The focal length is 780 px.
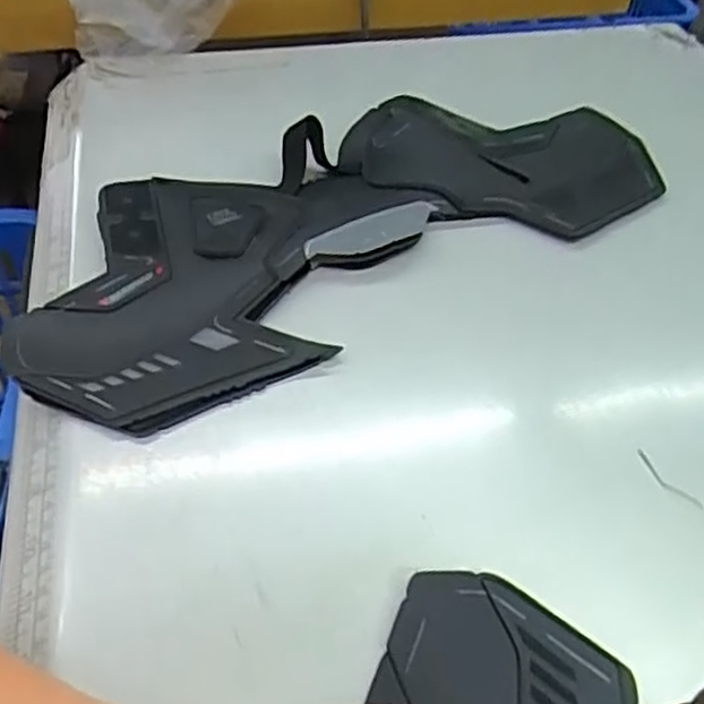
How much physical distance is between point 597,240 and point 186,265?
0.241 m

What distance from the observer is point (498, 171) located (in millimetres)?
494

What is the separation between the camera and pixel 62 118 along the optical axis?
533 millimetres

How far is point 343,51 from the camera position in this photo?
620mm

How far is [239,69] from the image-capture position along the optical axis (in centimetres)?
59.3

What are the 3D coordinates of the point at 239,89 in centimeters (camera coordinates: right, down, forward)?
(-8.6, -20.1, 59.3)

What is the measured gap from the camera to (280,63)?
0.598 m

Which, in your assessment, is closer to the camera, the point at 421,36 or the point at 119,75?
the point at 119,75

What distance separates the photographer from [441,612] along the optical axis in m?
0.297

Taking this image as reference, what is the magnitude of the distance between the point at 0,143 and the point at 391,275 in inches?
32.12

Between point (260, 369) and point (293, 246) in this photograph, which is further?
point (293, 246)

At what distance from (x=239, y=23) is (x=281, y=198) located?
25.6 cm

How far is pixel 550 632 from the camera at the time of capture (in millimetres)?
295

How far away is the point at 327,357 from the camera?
15.15 inches

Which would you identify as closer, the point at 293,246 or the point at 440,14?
the point at 293,246

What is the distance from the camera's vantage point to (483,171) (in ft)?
1.621

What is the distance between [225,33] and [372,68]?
12.4 centimetres

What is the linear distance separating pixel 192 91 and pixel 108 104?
0.063 meters

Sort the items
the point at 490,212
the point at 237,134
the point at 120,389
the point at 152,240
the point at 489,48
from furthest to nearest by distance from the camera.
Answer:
the point at 489,48 > the point at 237,134 > the point at 490,212 > the point at 152,240 > the point at 120,389

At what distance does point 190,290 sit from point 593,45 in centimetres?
43.0

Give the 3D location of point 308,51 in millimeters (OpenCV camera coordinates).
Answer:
(-34, -236, 608)

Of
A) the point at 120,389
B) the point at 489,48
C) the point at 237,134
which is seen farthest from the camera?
the point at 489,48

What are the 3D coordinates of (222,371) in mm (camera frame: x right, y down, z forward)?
(-62, 9, 372)
